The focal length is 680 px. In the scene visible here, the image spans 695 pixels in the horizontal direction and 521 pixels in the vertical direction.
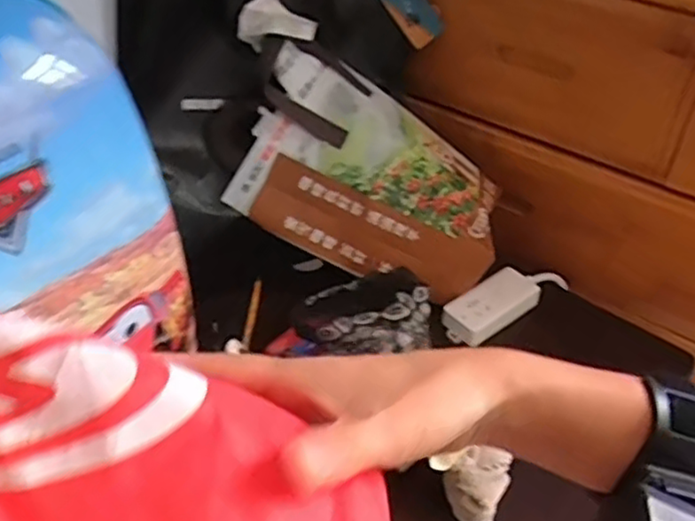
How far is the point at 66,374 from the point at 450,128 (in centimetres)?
85.3

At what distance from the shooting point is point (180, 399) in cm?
22.0

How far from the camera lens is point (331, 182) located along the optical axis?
804 millimetres

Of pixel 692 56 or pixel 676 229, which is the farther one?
pixel 676 229

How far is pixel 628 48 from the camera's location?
2.516 ft

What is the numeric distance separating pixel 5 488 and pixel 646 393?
0.254 meters

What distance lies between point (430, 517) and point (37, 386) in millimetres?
508

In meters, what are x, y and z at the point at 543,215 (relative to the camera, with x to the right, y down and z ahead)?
(0.281, -0.064, 0.975)

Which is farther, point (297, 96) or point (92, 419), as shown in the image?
point (297, 96)

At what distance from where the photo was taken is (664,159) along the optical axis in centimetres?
82.8

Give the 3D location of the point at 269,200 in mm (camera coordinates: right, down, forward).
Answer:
(-94, -71, 813)

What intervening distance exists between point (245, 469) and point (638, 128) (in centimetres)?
74.6

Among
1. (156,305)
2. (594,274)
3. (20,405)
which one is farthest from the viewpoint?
(594,274)

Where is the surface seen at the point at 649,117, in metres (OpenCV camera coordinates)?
(0.355, -0.168, 0.800)

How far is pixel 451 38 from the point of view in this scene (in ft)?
3.065

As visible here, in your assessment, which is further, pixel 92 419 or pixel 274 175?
pixel 274 175

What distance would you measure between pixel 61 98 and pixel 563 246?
740mm

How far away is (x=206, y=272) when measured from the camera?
0.879 m

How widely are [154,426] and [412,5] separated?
0.761 meters

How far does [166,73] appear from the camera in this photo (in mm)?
754

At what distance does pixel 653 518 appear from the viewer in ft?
0.878

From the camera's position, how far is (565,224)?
0.960 metres

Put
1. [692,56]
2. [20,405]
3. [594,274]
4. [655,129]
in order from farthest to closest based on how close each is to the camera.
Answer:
[594,274], [655,129], [692,56], [20,405]
